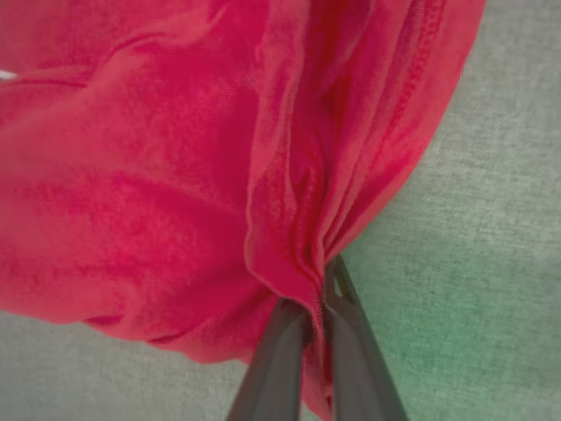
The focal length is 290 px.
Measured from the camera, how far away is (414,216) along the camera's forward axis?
87 millimetres

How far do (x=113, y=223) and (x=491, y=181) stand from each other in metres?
0.129

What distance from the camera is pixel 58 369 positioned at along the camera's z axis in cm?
13.9

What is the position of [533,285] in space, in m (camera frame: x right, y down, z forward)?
(0.079, 0.024, 0.081)

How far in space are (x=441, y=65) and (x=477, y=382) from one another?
10.3cm

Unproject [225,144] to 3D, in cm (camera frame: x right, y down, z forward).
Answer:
(-1.8, -2.2, 9.6)

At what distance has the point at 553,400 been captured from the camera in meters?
0.084

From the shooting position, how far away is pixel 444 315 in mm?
89

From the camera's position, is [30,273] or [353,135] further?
[30,273]

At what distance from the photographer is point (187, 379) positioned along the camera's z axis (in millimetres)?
120

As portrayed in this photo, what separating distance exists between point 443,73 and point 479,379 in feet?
0.327

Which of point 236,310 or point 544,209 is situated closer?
point 544,209

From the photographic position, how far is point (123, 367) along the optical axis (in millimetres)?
129

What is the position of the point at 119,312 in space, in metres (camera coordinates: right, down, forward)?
(-0.061, 0.039, 0.115)

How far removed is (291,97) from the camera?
0.269 ft

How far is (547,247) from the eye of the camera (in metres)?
0.079

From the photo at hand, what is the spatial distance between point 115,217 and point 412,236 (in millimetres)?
104

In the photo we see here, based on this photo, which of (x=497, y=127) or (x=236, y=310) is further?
(x=236, y=310)

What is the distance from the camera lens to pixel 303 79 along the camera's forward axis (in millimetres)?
81

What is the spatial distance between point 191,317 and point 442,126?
0.107 meters

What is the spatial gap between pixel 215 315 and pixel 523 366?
10.6 centimetres
